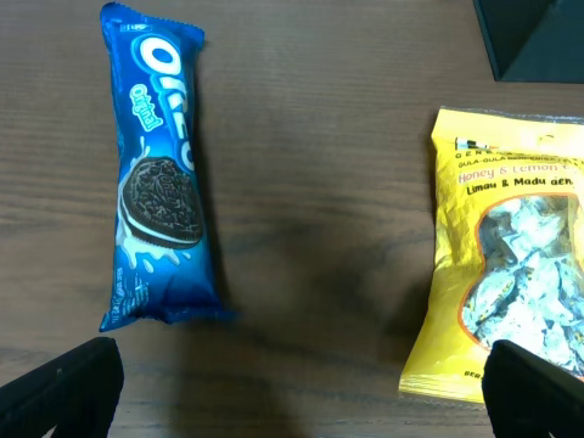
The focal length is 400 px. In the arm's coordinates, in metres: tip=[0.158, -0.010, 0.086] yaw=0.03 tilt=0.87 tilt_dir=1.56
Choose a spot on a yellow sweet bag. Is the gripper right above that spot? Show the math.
Yellow sweet bag: at (546, 178)
Spot straight below the gripper: (287, 374)
Error right in the image ~ 0.116 m
Error up in the image ~ 0.083 m
Image right, in the arm's axes = (cos(yaw), sin(yaw)) = (cos(0.03), sin(0.03)) = (1.000, 0.030)
Image up, in the arm's axes = (-sin(yaw), cos(yaw)) = (-0.030, 1.000)
Move = error right * image right + error up * image up = 0.116 * (1.000, 0.030) + 0.083 * (-0.030, 1.000) = (0.114, 0.086) m
Target = tip + move = (0.158, -0.010) + (0.114, 0.086) = (0.272, 0.076) m
Length of the move = sqrt(0.114**2 + 0.086**2) = 0.143 m
Lined up (within 0.02 m)? 0.143 >= 0.02, so no
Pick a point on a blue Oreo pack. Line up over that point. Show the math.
Blue Oreo pack: at (163, 268)
Spot straight below the gripper: (287, 374)
Error right in the image ~ -0.053 m
Error up in the image ~ 0.039 m
Image right, in the arm's axes = (cos(yaw), sin(yaw)) = (cos(0.03), sin(0.03)) = (1.000, 0.030)
Image up, in the arm's axes = (-sin(yaw), cos(yaw)) = (-0.030, 1.000)
Move = error right * image right + error up * image up = -0.053 * (1.000, 0.030) + 0.039 * (-0.030, 1.000) = (-0.054, 0.037) m
Target = tip + move = (0.158, -0.010) + (-0.054, 0.037) = (0.104, 0.027) m
Length of the move = sqrt((-0.054)**2 + 0.037**2) = 0.065 m
Lined up before moving (within 0.02 m)? 0.065 >= 0.02, so no
